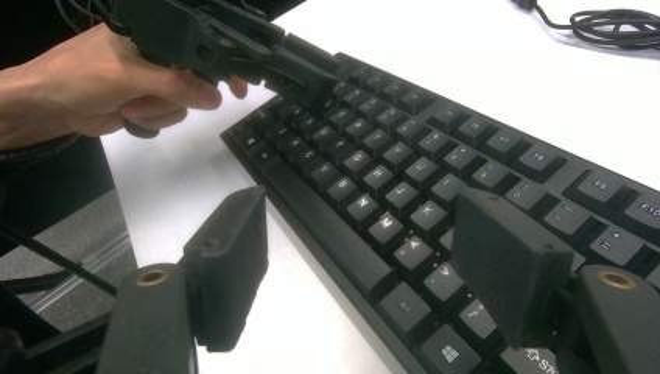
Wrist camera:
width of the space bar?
16 millimeters.
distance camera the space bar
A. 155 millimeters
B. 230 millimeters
A. 155 millimeters
